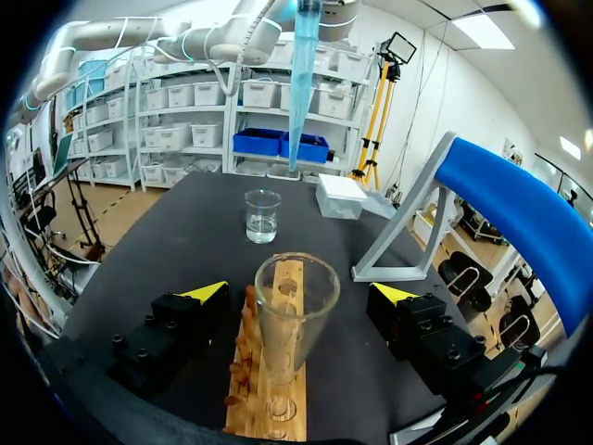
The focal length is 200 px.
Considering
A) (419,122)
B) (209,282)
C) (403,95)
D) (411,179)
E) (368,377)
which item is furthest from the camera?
(411,179)

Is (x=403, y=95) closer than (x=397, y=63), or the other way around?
(x=397, y=63)

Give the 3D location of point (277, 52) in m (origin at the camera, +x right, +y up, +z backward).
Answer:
(-0.190, 1.358, -1.183)

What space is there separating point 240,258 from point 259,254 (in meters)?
0.04

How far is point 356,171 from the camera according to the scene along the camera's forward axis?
5.302 ft

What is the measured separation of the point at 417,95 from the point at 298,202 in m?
2.40

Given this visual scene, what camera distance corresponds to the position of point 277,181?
0.62 meters

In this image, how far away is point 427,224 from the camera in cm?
178.8

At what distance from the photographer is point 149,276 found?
23.7 centimetres

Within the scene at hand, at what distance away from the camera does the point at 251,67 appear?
1276mm

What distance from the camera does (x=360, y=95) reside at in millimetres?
1633

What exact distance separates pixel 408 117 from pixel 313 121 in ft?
3.91

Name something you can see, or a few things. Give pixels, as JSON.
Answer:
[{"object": "beaker", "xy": [261, 216]}, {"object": "test tube", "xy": [295, 311]}]

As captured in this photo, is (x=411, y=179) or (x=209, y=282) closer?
(x=209, y=282)

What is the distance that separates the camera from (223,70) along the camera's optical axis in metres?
1.48

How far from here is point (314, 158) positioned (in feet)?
5.46

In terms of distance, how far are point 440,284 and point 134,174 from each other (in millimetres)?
2882

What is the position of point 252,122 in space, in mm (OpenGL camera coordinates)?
(-547, 1071, -2003)
